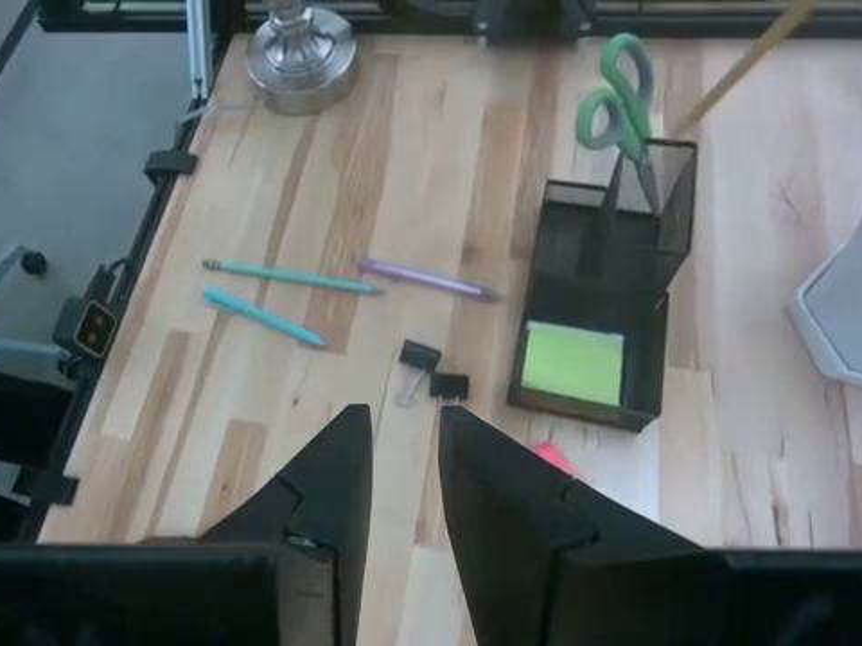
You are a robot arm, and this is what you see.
> If you guide a person sharing the camera's view toward the black organizer near (613, 243) by clock directions, with 12 straight ahead, is it closer to 3 o'clock or 9 o'clock?
3 o'clock
> Which side of the green-handled scissors is its far side from the gripper, right or left, as the camera sees it?
Right
> Of the two sideways gaps around the black organizer near (613, 243), is the gap to the left border the smaller one?
No
> If the camera were rotated 180 degrees about its viewing axis, would the green-handled scissors appear to the left of the gripper?
Yes
